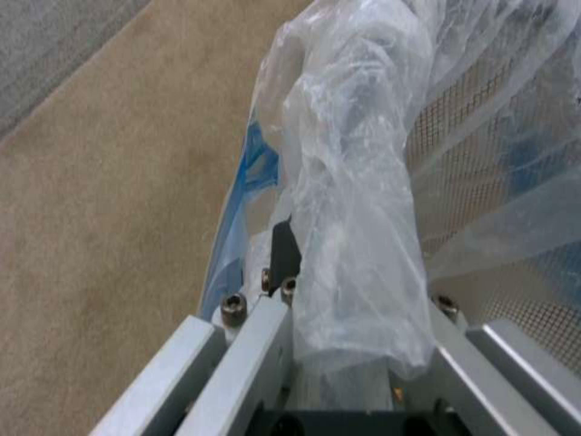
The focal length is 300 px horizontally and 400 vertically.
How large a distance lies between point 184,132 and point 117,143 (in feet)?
0.38

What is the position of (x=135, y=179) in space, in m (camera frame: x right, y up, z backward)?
(-0.259, 0.051, -0.489)

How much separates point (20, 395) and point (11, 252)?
160mm

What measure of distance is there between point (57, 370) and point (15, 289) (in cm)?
11.6

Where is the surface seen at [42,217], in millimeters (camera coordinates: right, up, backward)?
(-390, 3, -456)

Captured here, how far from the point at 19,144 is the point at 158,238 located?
0.923ft

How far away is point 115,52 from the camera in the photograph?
0.57 metres

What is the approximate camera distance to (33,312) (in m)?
0.41

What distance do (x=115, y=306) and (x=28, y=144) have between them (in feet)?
0.92

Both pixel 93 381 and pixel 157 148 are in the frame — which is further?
pixel 157 148

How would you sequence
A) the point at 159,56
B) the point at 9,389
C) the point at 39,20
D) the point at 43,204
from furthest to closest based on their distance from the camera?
the point at 39,20, the point at 159,56, the point at 43,204, the point at 9,389

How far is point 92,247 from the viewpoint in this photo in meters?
0.45

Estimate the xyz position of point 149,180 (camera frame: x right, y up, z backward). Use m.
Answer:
(-0.235, 0.050, -0.490)

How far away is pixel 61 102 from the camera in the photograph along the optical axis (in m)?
0.52

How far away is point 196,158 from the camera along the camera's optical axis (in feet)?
1.68

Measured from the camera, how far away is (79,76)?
54.3 cm

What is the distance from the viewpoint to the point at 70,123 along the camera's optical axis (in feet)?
1.68

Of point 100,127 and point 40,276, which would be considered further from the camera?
point 100,127

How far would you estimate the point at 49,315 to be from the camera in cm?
41.3

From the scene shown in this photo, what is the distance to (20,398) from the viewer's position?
14.99 inches

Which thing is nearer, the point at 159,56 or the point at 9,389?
the point at 9,389

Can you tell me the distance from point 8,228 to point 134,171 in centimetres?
19.2

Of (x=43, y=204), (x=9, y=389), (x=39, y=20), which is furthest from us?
(x=39, y=20)
